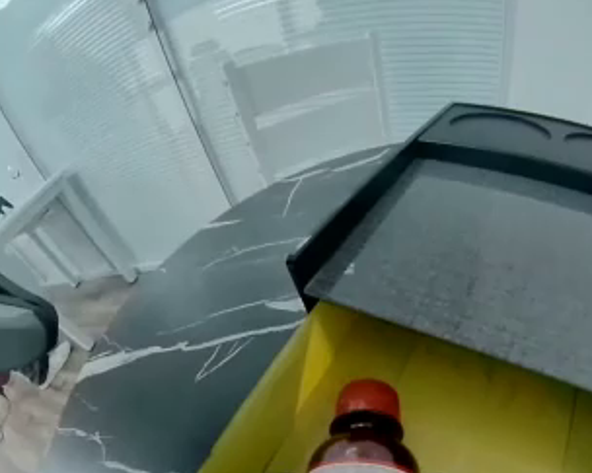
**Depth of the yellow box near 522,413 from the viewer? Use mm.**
approximately 99 millimeters

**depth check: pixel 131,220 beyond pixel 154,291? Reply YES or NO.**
YES

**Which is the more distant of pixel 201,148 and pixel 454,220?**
pixel 201,148

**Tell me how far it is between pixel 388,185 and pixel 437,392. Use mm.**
approximately 128 millimeters

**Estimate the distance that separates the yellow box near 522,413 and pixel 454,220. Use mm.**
approximately 111 millimeters

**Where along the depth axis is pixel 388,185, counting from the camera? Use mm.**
approximately 185 millimeters

